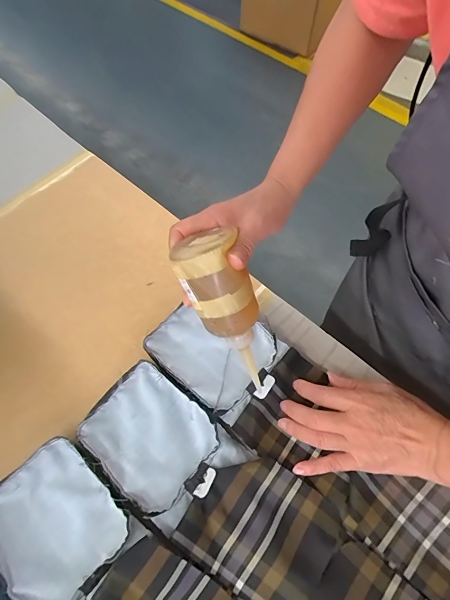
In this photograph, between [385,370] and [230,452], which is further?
[385,370]

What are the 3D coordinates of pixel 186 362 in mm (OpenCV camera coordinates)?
(-45, 72, 418)

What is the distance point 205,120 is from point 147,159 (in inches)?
40.15

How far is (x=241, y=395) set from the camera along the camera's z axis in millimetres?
403

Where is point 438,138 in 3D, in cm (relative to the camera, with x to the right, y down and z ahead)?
(12.9, -9.7, 21.9)

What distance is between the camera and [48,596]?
0.321 m

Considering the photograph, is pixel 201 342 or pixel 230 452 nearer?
pixel 230 452

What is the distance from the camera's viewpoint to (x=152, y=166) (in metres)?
1.523

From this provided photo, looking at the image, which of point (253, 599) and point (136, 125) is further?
point (136, 125)

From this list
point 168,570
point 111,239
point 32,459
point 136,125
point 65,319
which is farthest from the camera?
point 136,125

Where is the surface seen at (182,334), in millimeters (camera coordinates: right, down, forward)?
(-52, 42, 439)

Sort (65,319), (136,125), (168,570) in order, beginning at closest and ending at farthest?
(168,570) → (65,319) → (136,125)

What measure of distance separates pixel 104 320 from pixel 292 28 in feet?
6.270

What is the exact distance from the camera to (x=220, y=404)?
39.6 cm

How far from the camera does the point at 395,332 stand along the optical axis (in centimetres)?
53.5

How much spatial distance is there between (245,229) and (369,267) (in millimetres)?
277

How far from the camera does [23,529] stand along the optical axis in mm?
348

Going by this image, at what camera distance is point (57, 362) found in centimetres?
43.6

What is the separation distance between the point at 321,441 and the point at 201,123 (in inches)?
93.10

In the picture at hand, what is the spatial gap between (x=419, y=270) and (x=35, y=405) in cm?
45.9

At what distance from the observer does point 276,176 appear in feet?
1.210

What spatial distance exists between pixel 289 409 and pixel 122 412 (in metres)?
0.182

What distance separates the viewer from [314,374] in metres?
0.422
